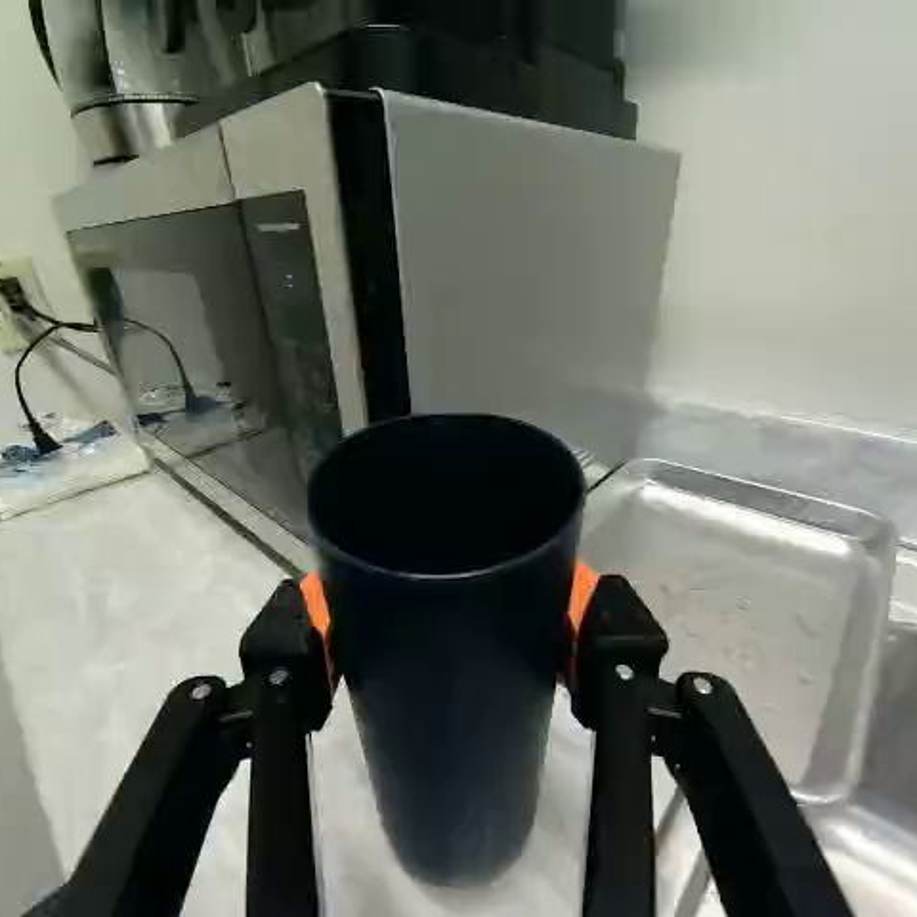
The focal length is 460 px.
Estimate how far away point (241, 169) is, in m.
0.216
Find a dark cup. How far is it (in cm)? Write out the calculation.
Position in the image: (444, 514)
Edge pixels: (447, 415), (447, 883)
Apparent span = 883 − 415 = 468 px
Real span ≈ 17.5 cm
Distance from the camera = focal length × real span / apparent span = 460 × 17.5 / 468 = 17.2 cm
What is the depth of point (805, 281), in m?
0.421
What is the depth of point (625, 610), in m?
0.128
